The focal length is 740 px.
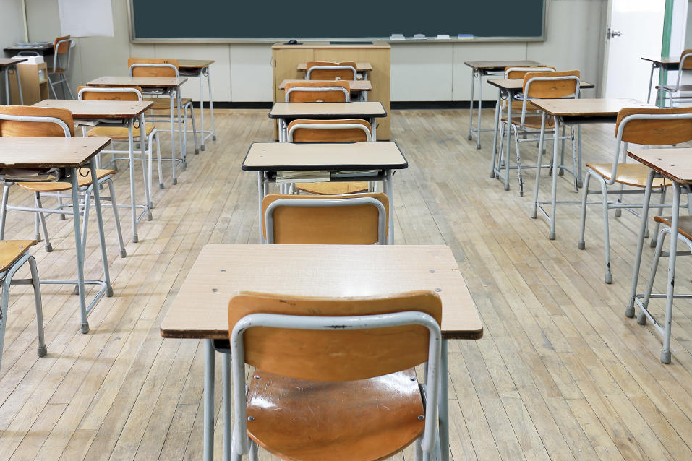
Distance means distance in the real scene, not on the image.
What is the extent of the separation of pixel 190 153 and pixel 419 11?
3.93 m

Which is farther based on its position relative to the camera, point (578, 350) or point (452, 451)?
point (578, 350)

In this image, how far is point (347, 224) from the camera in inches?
97.2

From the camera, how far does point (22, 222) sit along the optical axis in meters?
4.92

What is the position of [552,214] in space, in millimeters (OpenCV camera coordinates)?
(1303, -104, 4742)

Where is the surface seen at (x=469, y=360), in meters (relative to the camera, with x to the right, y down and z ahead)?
(0.50, 0.53, 3.03)

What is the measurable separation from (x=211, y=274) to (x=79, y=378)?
137cm

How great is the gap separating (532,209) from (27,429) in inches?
144

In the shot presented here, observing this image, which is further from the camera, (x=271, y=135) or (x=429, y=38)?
(x=429, y=38)

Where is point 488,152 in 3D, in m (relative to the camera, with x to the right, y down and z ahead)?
(1.35, -0.74, 7.06)

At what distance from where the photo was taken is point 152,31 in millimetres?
9472

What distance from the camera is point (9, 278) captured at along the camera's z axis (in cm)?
263

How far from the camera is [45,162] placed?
2.96m

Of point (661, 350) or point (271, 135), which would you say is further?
point (271, 135)

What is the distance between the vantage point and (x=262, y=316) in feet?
4.50

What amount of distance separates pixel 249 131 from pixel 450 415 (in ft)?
19.7

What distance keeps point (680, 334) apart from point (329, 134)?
1.85m

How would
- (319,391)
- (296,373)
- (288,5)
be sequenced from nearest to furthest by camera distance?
(296,373) → (319,391) → (288,5)

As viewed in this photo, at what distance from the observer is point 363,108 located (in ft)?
14.4

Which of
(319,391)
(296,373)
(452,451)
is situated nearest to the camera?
(296,373)

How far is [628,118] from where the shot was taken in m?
3.65

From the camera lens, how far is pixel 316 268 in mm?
1839

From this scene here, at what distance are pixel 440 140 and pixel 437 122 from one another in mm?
1170
